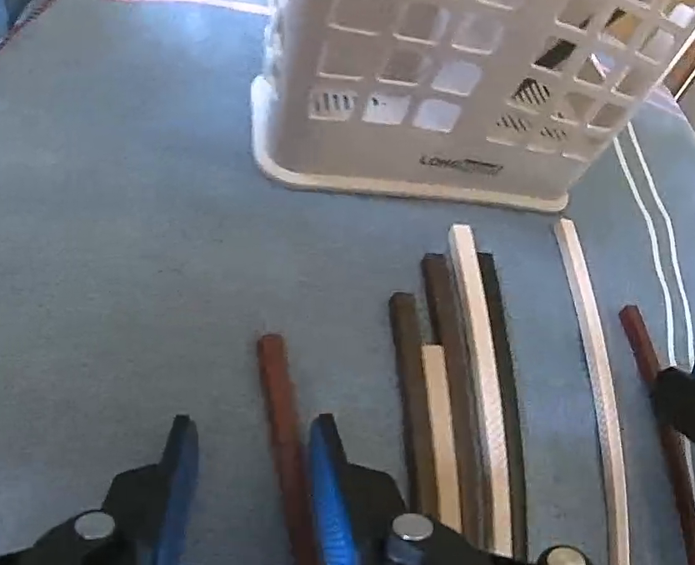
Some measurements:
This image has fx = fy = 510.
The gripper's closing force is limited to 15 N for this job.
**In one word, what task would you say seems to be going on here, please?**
Sorting

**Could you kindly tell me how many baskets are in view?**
One basket

**Who's farther from the camera here, the surface at (258, 143) or the white basket at (482, 9)? Format: JSON**
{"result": "surface at (258, 143)"}

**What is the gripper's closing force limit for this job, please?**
The gripper's closing force is limited to 15 N.

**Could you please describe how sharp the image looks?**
Slightly blurry and grainy

**what is distance of the blue cloth at (73, 266) to the camera
(in cm) Format: JSON**
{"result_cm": 13.0}

**Of the two, the surface at (527, 257) and the red-brown chopstick at (283, 424), which is closest to the camera? Format: JSON**
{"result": "red-brown chopstick at (283, 424)"}

**Is the surface at (382, 97) less than 9 centimetres out from the lens? Format: JSON**
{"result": false}

